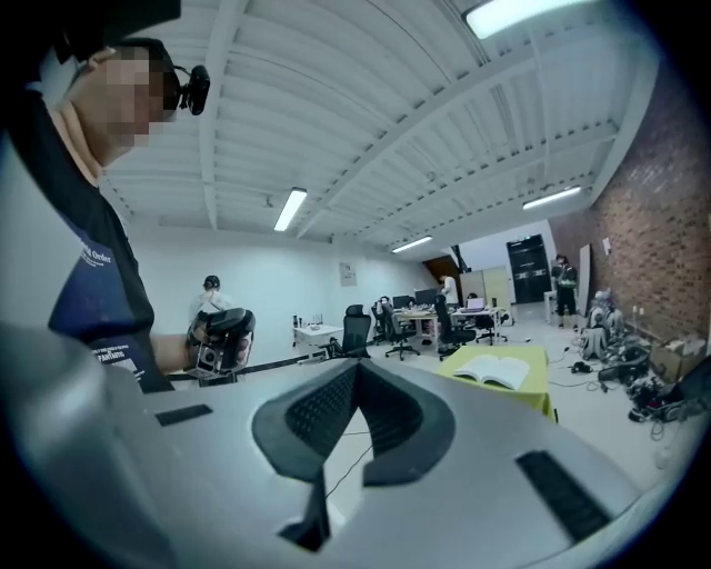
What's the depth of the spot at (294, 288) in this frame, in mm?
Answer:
Roughly 3466 mm from the viewpoint.
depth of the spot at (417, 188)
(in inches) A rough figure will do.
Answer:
About 101 in from the camera.
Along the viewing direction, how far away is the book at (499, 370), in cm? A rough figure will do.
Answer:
Its depth is about 61 cm.
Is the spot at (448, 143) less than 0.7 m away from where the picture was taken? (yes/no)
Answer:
no
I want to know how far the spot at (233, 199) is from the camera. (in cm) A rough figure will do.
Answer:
Its depth is about 224 cm.
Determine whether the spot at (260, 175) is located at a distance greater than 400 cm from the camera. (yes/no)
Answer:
no
